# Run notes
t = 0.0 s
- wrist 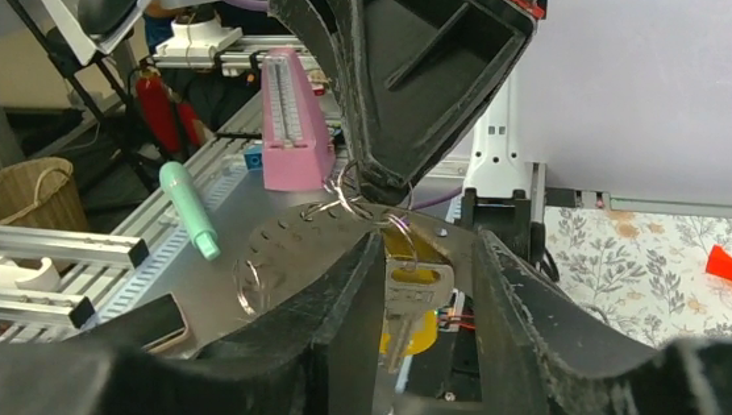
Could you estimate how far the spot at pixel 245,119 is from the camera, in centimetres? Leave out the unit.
109.3

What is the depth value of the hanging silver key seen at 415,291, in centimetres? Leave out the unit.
15.8

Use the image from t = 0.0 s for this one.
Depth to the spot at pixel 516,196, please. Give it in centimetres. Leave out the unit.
52.6

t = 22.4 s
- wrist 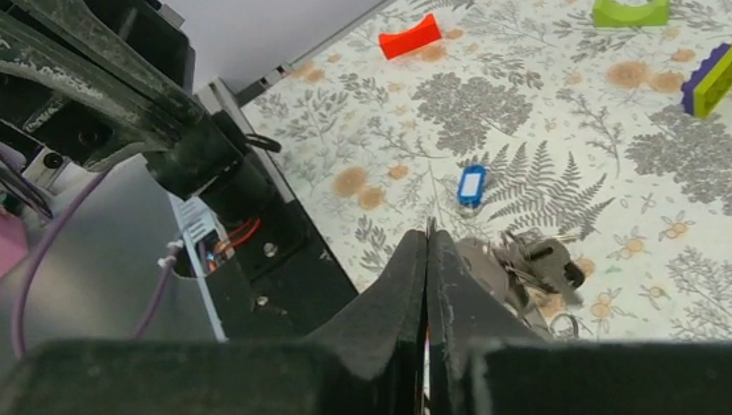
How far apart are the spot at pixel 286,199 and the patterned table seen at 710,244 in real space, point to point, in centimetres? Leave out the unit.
41.9

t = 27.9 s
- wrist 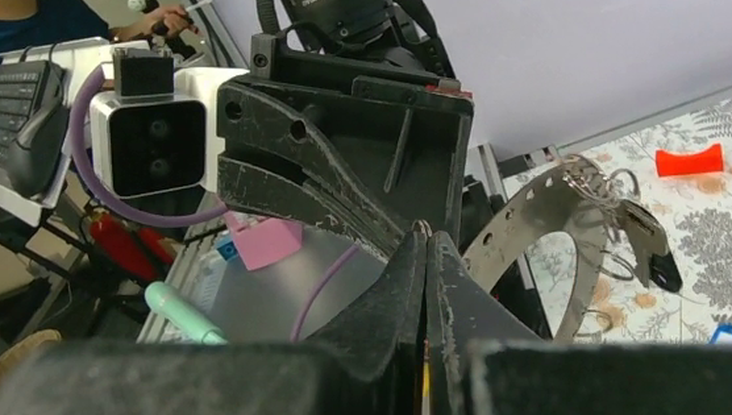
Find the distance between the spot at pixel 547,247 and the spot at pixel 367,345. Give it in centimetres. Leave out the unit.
63.7

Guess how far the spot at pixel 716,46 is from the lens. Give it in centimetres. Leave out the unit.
79.0

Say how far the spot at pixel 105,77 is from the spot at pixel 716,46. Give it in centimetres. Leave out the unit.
85.5

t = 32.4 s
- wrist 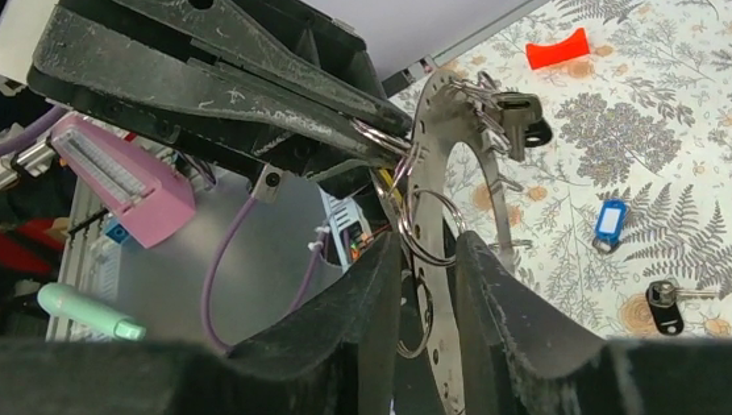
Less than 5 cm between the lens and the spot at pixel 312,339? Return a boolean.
false

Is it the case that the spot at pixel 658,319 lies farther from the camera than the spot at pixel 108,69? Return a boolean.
true

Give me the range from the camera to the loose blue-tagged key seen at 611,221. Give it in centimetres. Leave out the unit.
52.1

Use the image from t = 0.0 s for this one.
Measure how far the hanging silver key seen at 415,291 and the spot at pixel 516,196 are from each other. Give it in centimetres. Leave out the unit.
39.1

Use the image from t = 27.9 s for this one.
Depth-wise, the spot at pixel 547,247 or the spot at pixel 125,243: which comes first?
spot at pixel 547,247

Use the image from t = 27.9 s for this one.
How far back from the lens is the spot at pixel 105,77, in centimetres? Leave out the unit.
25.8

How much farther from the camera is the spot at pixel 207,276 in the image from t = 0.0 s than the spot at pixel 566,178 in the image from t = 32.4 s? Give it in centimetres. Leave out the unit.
15.0

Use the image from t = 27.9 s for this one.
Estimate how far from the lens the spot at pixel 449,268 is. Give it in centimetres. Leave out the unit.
11.3

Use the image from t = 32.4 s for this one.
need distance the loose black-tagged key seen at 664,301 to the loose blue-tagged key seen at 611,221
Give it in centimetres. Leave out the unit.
9.5

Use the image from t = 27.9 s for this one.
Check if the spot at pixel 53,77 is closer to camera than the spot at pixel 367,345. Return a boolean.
false

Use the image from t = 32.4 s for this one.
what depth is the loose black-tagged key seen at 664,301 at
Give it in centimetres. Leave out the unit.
45.3

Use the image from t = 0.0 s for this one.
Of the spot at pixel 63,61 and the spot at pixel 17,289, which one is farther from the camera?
spot at pixel 63,61

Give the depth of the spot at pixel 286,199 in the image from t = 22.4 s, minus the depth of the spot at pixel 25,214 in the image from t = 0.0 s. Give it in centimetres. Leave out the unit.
-127.4

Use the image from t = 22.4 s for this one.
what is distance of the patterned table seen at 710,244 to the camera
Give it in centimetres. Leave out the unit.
39.8

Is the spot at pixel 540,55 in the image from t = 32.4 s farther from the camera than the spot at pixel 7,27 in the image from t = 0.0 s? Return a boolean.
false

